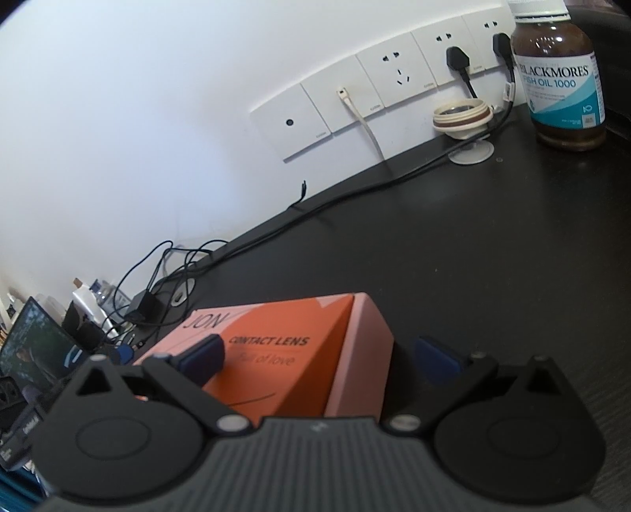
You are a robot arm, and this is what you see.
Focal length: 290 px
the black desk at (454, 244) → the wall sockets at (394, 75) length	26.2 cm
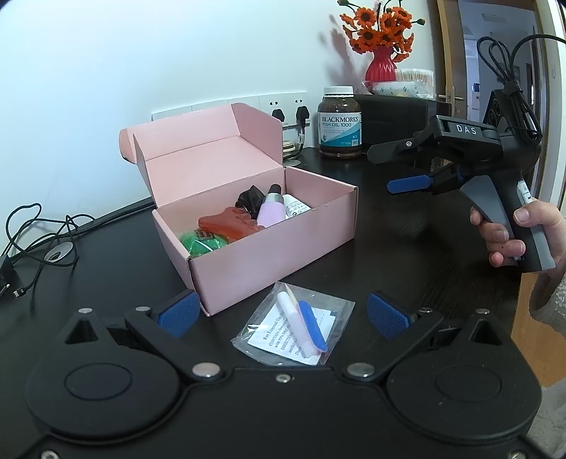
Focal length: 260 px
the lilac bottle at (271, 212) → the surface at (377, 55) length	69.3 cm
